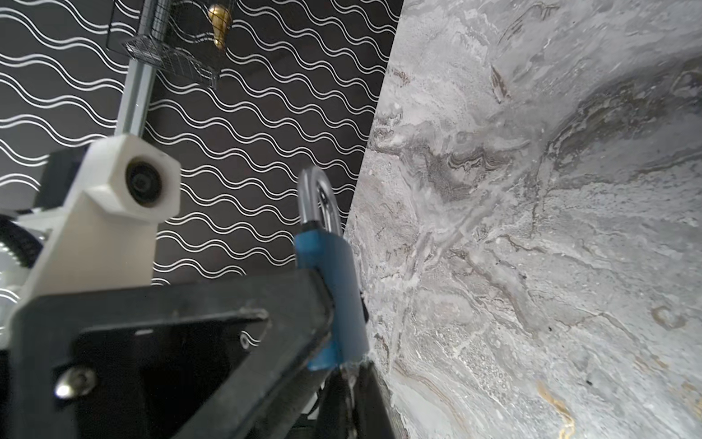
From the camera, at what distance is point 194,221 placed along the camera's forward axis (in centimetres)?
55.0

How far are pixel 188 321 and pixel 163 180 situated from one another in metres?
0.088

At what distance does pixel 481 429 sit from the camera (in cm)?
26.6

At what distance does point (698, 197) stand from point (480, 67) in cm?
24.1

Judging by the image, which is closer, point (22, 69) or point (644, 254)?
point (644, 254)

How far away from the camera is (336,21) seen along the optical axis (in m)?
0.597

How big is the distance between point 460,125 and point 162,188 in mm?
326

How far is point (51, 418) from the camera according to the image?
0.069 metres

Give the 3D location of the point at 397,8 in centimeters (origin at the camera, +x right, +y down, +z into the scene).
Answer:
(10.0, -42.5, 64.3)

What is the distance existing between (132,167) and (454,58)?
39.8 cm

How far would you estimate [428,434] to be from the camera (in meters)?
0.317

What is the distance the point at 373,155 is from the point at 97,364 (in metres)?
0.510

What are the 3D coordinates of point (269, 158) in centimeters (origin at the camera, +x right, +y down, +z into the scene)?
(-15.9, -11.1, 58.5)

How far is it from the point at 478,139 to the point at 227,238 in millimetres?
463

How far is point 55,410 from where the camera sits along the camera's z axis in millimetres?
70

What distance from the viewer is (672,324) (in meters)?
0.175

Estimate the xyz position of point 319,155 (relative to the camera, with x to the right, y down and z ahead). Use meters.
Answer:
(-0.066, -0.125, 0.625)

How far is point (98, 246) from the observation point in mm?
122

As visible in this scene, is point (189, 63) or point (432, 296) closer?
point (432, 296)

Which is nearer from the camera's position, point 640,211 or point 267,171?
point 640,211

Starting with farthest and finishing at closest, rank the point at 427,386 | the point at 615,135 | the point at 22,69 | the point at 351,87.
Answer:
the point at 351,87
the point at 22,69
the point at 427,386
the point at 615,135

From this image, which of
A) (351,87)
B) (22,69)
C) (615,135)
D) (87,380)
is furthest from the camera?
(351,87)

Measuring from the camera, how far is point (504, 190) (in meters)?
0.292
